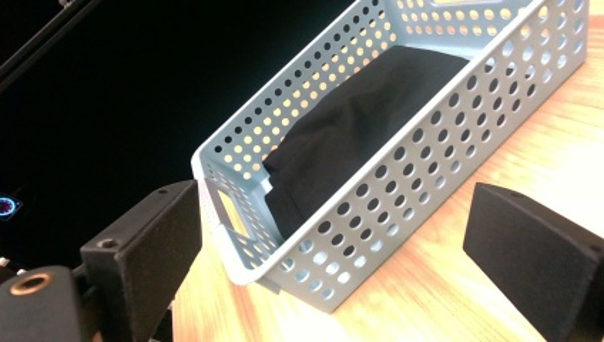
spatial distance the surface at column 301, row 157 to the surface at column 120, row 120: 88.0 cm.
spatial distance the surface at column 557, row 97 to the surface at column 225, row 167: 30.1 cm.
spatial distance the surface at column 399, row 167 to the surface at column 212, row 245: 25.2 cm.
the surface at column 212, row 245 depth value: 35.6 cm.
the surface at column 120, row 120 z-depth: 95.1 cm.
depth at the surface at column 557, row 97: 22.3 cm.
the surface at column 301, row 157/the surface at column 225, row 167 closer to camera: The surface at column 301, row 157.
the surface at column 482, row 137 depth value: 21.8 cm.
